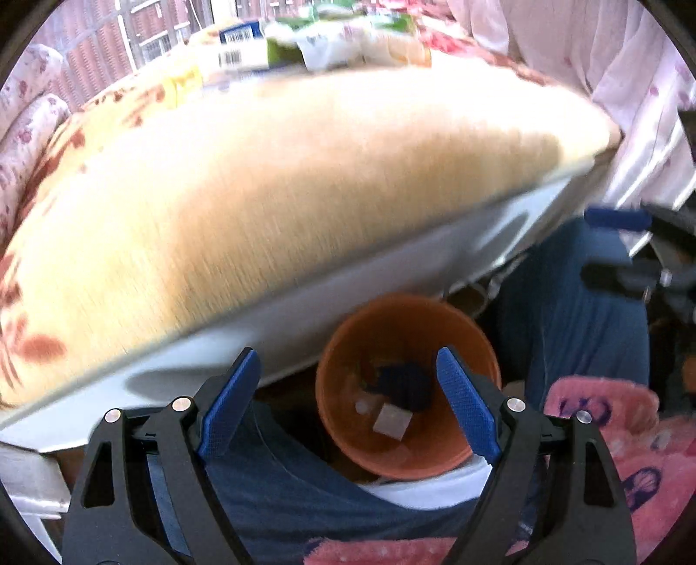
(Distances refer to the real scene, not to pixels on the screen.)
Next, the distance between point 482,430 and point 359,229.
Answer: 10.6 cm
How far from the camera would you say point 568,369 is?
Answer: 19.6 cm
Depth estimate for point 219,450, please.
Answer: 6.3 cm
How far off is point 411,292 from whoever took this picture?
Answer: 40.4 cm
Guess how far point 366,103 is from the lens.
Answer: 13.3 cm
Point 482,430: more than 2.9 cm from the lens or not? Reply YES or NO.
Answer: YES
